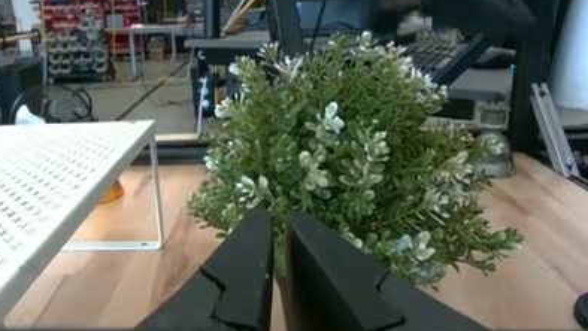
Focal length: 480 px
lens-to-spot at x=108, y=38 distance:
387 centimeters
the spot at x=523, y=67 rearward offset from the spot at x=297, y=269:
71 centimeters
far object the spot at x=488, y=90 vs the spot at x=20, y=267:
The spot at x=488, y=90
